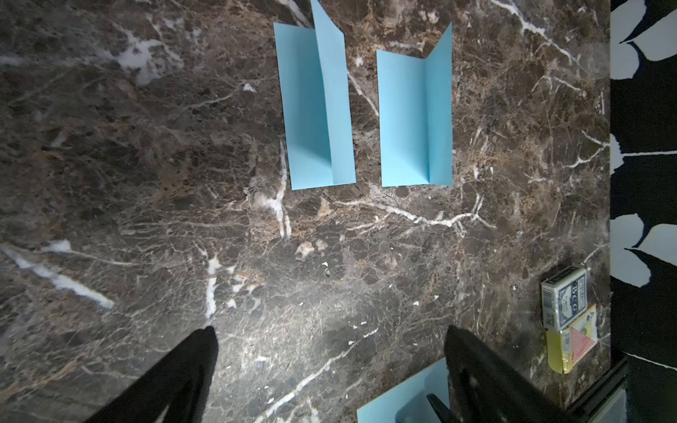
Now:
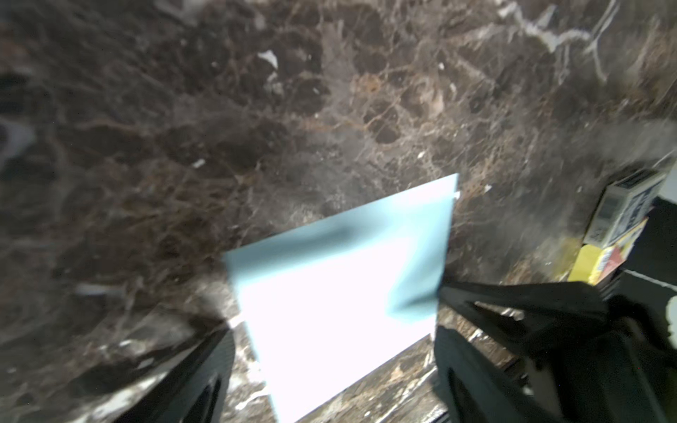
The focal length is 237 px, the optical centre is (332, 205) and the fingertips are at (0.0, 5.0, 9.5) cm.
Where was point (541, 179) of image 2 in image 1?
[475, 286]
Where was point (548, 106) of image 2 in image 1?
[460, 248]
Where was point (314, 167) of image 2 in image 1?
[341, 299]
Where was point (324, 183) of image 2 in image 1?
[346, 305]
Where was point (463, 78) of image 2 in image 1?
[404, 250]
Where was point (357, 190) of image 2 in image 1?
[361, 307]
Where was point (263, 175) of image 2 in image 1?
[322, 305]
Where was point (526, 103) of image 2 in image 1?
[444, 250]
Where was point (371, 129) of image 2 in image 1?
[364, 279]
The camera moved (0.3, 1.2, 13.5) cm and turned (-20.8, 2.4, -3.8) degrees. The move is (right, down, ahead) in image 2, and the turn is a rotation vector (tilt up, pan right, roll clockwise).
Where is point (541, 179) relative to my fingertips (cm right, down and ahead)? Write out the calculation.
Same point in image 1: (475, 286)
Lens distortion: small
With the camera's turn undone = (475, 286) rotated by (20.8, -2.4, 3.8) degrees = (451, 204)
Disparity in x = 451 - 541 = -90 px
Pixels from centre = 451 - 332 = 119 px
Depth = (focal length * move right - pixels from centre * move ahead) / disparity = (237 * 0.3 - 119 * 13.5) / (-90) = (71.1 - 1606.5) / (-90) = -1535.4 / (-90) = 17.1 cm
Right of the camera ≈ 15.1 cm
Down from the camera ≈ -1.7 cm
From the fingertips = (right, down, depth) - fingertips = (15.1, -1.7, 17.1) - (0.0, 5.0, 9.5) = (15.1, -6.7, 7.6) cm
Between the fingers? no
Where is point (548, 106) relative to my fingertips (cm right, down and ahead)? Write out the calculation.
Same point in image 1: (460, 248)
Lens distortion: small
With the camera's turn undone = (460, 248) rotated by (20.8, -2.4, 3.8) degrees = (447, 169)
Disparity in x = 447 - 548 = -101 px
Pixels from centre = 447 - 332 = 115 px
Depth = (focal length * move right - pixels from centre * move ahead) / disparity = (237 * 0.3 - 115 * 13.5) / (-101) = (71.1 - 1552.5) / (-101) = -1481.4 / (-101) = 14.7 cm
Right of the camera ≈ 13.5 cm
Down from the camera ≈ -5.7 cm
From the fingertips = (right, down, depth) - fingertips = (13.5, -5.7, 14.7) - (0.0, 5.0, 9.5) = (13.5, -10.7, 5.2) cm
Between the fingers? no
